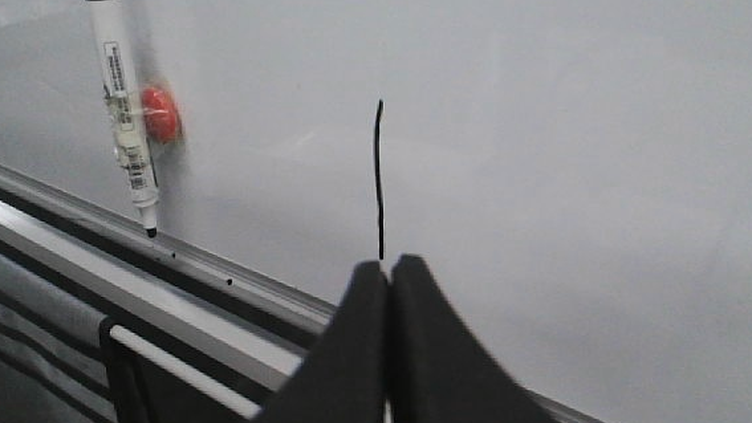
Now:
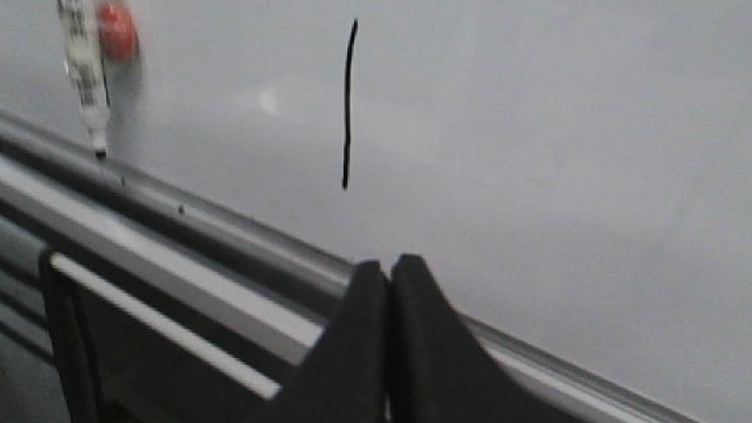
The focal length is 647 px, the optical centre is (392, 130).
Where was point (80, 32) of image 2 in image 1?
[127, 119]
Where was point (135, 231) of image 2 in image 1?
[187, 301]
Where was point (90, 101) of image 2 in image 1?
[140, 182]
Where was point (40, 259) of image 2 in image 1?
[100, 330]
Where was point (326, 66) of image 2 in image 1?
[357, 139]
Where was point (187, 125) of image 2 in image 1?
[230, 199]
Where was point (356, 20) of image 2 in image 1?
[380, 100]
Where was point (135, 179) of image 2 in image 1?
[185, 253]
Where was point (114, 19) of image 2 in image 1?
[158, 103]
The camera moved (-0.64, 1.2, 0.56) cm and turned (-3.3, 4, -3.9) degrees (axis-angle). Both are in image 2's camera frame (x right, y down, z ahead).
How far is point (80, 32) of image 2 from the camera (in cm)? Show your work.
Match in image 1: (127, 119)
Lens distortion: small
Corrected for the turn = (127, 119) rotated by (3.3, -4, 3.9) degrees = (74, 60)
Parallax in y = 60 − 32 = 28 px
Pixels from centre = 60 − 130 = -70 px
Depth = (focal length × move down − pixels from centre × move ahead) / parallax = (647 × 1.2 − (-70) × 0.56) / 28 = (776.4 − (-39.2)) / 28 = 815.6 / 28 = 29.1 cm
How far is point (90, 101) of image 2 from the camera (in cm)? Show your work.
Match in image 1: (140, 182)
Lens distortion: small
Corrected for the turn = (140, 182) rotated by (3.3, -4, 3.9) degrees = (85, 126)
Parallax in y = 126 − 101 = 25 px
Pixels from centre = 126 − 130 = -4 px
Depth = (focal length × move down − pixels from centre × move ahead) / parallax = (647 × 1.2 − (-4) × 0.56) / 25 = (776.4 − (-2.24)) / 25 = 778.64 / 25 = 31.1 cm
